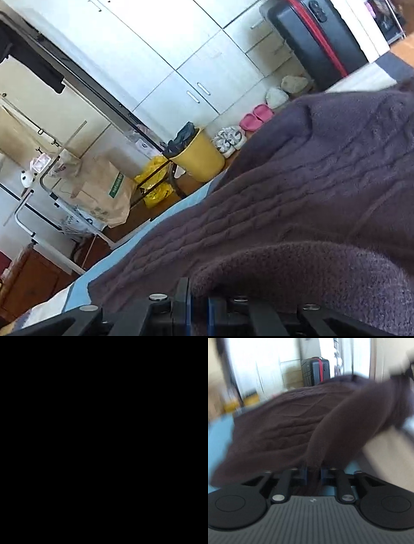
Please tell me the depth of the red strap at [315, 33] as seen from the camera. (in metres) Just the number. 0.93
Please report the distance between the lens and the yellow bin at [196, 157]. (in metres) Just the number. 1.59
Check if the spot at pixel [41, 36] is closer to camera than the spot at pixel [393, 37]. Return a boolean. False
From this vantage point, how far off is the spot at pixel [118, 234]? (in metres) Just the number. 1.81
